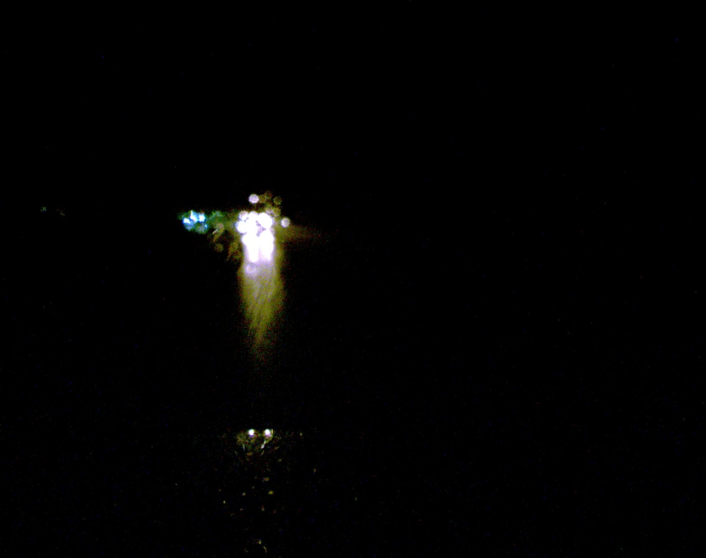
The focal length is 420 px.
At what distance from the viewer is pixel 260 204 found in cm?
5554

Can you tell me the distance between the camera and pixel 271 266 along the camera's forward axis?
40.8ft

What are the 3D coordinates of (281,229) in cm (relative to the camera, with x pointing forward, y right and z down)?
(3212, -550, -371)

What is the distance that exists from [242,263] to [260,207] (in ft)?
141

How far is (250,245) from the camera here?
20041 mm

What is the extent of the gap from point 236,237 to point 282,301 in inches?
750

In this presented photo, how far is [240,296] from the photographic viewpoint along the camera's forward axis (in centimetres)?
840

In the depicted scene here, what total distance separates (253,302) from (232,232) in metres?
25.3

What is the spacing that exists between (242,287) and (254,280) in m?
0.97

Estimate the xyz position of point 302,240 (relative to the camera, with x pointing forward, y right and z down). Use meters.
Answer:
(21.83, -2.60, -1.98)

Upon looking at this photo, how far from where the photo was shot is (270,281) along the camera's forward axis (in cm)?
1001

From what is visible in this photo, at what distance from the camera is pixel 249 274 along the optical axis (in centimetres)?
1119

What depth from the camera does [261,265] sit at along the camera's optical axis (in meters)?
12.9

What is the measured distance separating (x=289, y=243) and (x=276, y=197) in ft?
103

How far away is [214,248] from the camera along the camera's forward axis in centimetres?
1631

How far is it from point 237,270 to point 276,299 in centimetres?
451

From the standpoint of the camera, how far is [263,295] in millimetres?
8397

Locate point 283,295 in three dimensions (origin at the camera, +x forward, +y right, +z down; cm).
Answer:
(837, -136, 32)
